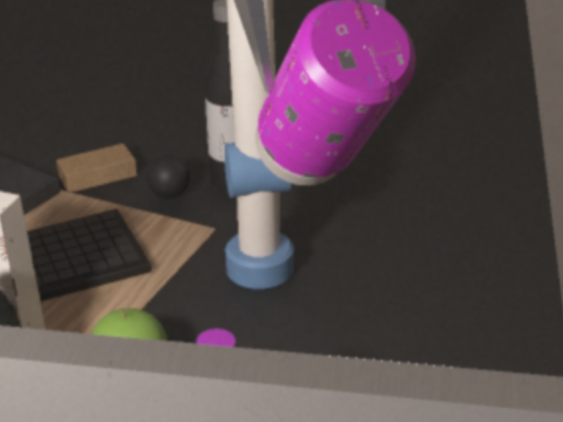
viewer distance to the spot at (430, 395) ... 38.2 cm
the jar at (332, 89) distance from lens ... 59.5 cm
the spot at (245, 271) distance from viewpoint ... 108.1 cm
